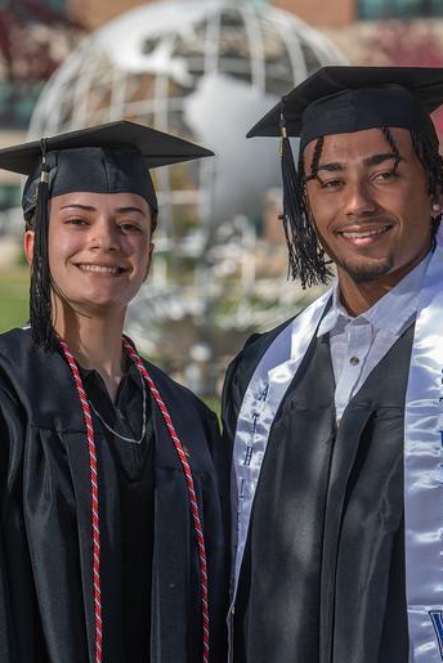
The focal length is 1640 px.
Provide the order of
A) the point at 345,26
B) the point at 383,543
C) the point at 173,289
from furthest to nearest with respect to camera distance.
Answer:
1. the point at 345,26
2. the point at 173,289
3. the point at 383,543

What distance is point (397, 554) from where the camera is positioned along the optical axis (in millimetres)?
2729

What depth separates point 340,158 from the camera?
2.95 metres

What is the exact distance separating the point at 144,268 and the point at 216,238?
32.3 feet

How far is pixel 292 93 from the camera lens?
3.06 meters

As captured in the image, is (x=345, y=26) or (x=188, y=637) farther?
(x=345, y=26)

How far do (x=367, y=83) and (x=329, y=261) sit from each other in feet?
1.29

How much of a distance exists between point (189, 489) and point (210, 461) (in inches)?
5.2

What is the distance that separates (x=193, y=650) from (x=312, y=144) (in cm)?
94

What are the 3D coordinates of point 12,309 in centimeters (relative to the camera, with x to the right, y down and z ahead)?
(-328, -34, 2576)

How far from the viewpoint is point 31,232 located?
314 centimetres

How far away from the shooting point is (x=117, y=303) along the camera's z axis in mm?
3021

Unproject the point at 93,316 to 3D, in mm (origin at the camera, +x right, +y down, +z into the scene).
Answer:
(-235, -28, 3022)

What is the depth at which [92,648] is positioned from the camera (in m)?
2.78

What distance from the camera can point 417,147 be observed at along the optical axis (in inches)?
117

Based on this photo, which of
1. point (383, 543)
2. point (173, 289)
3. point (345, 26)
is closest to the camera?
point (383, 543)

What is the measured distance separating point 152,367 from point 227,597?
468 mm

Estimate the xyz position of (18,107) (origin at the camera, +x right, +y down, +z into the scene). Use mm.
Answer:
(-5153, -5688, 41985)

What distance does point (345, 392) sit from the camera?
2.90 m

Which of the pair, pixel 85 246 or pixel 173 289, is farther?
pixel 173 289

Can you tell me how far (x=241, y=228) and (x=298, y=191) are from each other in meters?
9.89

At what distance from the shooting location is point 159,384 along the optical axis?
10.1 feet

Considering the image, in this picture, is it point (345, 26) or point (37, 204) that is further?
point (345, 26)
